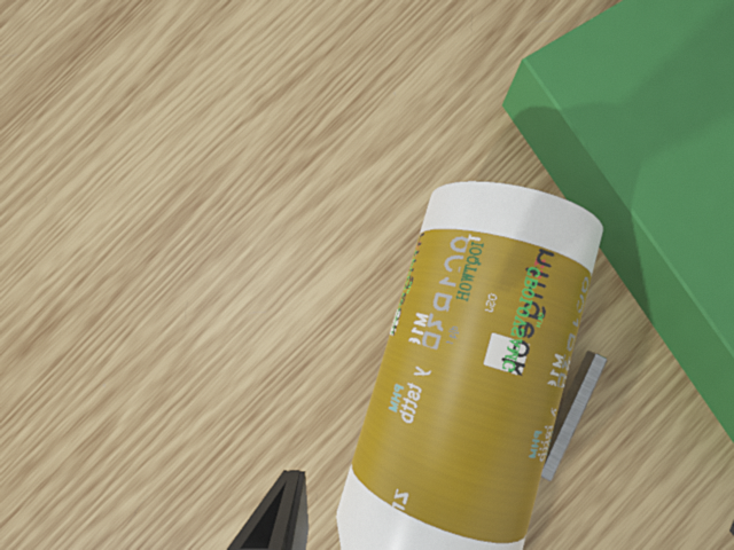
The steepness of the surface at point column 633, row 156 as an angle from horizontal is 0 deg.
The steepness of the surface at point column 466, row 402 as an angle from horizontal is 5 deg.
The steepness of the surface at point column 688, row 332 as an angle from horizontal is 90 deg.
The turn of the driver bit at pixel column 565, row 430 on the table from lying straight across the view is 63 deg.
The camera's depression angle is 81 deg.
